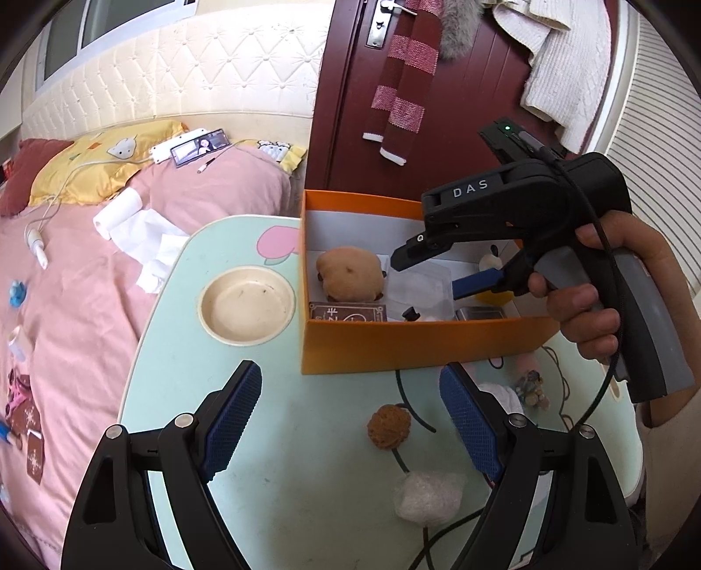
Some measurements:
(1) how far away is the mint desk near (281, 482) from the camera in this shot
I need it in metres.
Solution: 0.127 m
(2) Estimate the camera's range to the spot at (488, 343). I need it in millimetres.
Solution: 181 mm
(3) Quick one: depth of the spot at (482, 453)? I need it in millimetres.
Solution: 66 mm
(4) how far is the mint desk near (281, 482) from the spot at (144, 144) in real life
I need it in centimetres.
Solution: 78.5 cm
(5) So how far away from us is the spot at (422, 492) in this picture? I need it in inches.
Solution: 4.5 in
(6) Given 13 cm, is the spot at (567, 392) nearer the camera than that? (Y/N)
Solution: N
